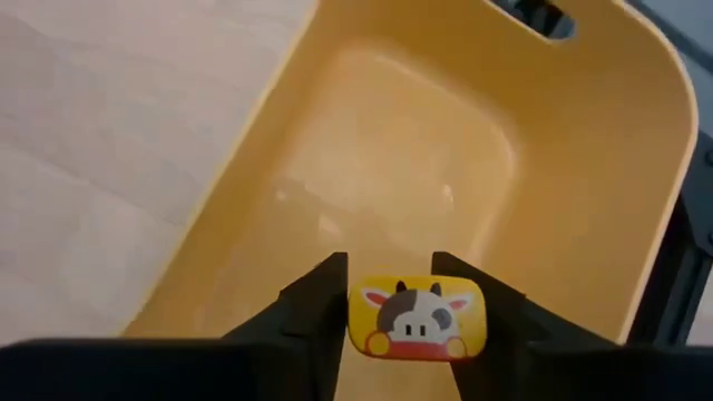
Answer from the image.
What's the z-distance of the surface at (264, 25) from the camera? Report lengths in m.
~0.174 m
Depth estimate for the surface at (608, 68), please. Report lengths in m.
~0.133 m
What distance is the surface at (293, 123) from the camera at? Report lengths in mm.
~169 mm
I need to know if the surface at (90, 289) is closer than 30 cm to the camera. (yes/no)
Yes
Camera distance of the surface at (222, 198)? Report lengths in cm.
~14.6 cm
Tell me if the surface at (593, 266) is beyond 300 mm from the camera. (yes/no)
No
